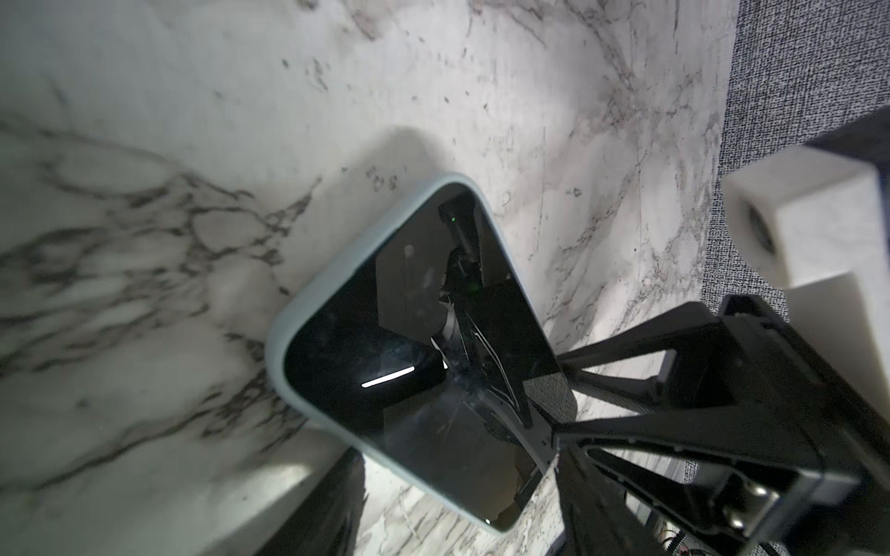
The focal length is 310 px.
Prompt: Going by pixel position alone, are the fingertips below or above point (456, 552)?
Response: Above

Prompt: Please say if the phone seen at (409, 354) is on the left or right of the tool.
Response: Left

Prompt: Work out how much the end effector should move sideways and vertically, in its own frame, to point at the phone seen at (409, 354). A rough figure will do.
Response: 1 cm to the left, then 3 cm up

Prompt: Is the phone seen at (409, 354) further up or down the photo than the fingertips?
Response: Up

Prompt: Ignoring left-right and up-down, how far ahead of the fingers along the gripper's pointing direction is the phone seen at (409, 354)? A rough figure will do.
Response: ~1 cm

